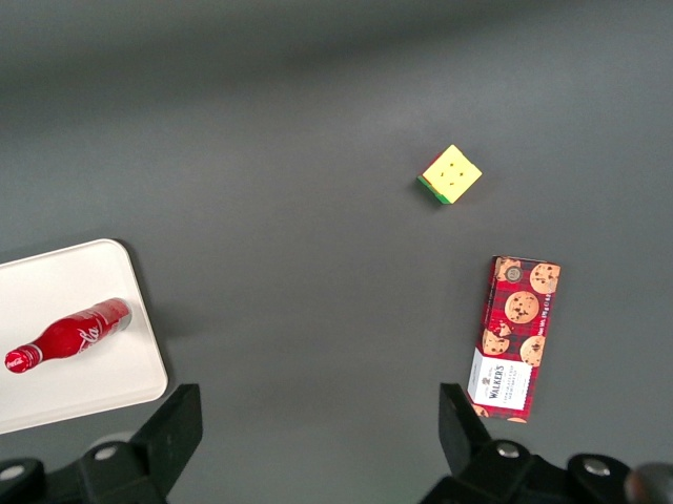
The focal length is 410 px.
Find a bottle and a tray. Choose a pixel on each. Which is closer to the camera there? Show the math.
Bottle: at (68, 337), depth ≈ 50.9 cm
Tray: at (95, 383), depth ≈ 65.3 cm
Compare the depths: 50.9 < 65.3
Closer to the camera: bottle
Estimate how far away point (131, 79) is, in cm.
59.0
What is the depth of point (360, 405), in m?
0.643
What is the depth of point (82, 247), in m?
0.622
